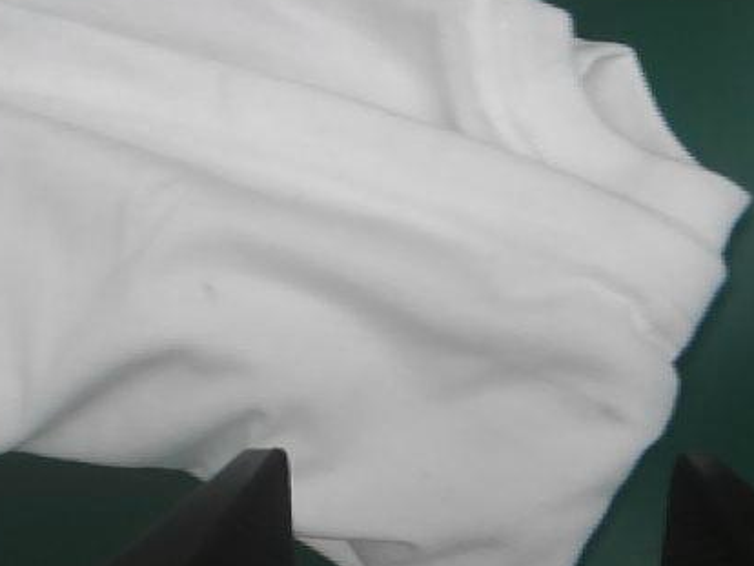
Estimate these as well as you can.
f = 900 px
### Right or left: which way to slide the gripper toward the T-shirt at (290, 248)? Tell me briefly.
I'd say left.

### From where this photo was taken, how far away is the T-shirt at (290, 248)? Tell me briefly.
Somewhere near 0.247 m.

